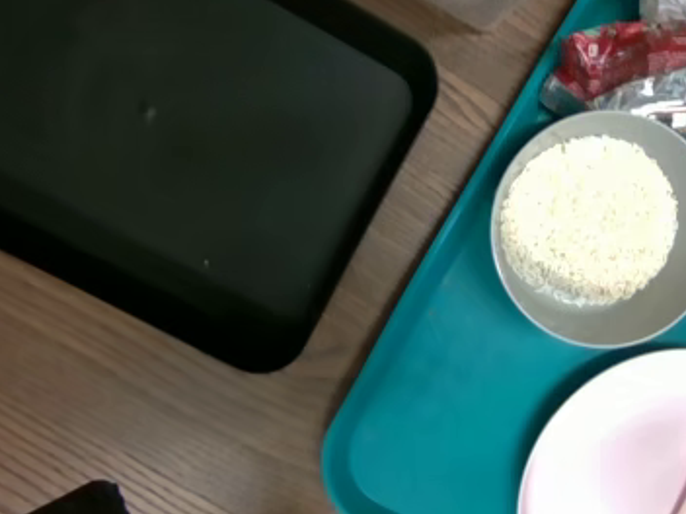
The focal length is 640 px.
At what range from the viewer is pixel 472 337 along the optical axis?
0.359 m

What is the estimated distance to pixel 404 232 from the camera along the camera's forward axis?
360mm

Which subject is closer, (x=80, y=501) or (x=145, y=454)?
(x=80, y=501)

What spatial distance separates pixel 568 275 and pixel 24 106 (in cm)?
30.9

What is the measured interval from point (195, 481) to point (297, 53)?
24.8cm

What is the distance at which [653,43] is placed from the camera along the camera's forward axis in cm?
29.4

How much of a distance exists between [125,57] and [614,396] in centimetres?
33.1

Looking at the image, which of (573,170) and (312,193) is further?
(312,193)

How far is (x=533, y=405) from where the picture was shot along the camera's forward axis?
0.358m

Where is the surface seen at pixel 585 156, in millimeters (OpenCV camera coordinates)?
(131, -54, 331)

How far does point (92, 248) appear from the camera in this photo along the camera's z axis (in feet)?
1.211

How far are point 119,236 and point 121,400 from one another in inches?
3.63

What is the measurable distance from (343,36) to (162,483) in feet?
0.894

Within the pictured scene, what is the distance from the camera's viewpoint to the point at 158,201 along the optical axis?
0.365 m

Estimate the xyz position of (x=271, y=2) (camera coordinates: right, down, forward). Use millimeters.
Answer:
(-36, -136, 355)

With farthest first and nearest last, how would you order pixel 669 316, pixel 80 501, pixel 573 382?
pixel 573 382
pixel 669 316
pixel 80 501

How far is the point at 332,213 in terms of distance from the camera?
0.361 metres

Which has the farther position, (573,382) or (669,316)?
(573,382)

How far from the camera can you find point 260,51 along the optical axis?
357 millimetres

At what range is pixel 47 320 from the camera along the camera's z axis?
1.222 feet

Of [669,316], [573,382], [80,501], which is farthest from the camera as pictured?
[573,382]

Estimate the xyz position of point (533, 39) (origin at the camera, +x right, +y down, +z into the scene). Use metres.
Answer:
(0.107, -0.122, 0.351)
